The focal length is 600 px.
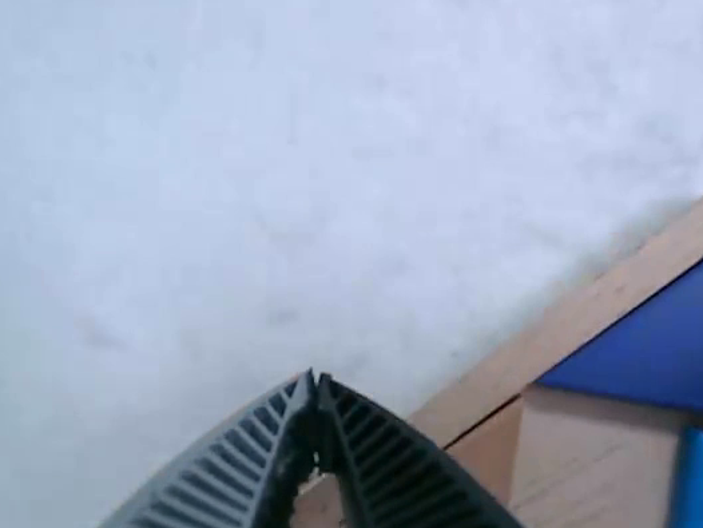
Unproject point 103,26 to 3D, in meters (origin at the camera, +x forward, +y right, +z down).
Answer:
(0.155, -0.063, -0.060)

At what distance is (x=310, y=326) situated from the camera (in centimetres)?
14.1

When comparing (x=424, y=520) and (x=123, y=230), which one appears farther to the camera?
(x=123, y=230)

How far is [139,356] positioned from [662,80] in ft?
0.45

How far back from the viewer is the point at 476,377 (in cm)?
12.8

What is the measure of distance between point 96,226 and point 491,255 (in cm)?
9.6

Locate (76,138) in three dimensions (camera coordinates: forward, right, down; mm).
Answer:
(153, -68, -31)

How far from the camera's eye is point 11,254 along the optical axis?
0.494ft

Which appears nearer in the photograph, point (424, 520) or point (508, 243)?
point (424, 520)

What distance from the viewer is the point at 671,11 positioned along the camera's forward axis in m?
0.14

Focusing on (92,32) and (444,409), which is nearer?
(444,409)

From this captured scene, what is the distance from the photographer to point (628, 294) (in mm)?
127

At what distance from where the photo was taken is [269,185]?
14.6 centimetres

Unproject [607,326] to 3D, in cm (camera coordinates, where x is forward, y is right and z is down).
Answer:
(12.6, 5.4, 1.3)

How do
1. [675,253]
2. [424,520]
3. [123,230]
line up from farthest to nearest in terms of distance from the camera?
[123,230] > [675,253] > [424,520]

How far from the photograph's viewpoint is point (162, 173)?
0.15 metres

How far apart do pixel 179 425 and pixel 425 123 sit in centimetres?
9.2

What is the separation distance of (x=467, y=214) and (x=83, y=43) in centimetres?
10.5

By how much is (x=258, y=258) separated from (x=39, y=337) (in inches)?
2.25

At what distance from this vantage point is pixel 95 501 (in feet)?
0.46

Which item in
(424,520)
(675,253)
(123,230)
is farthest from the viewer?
(123,230)

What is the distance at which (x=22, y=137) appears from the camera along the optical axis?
154mm

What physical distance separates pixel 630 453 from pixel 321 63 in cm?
11.4
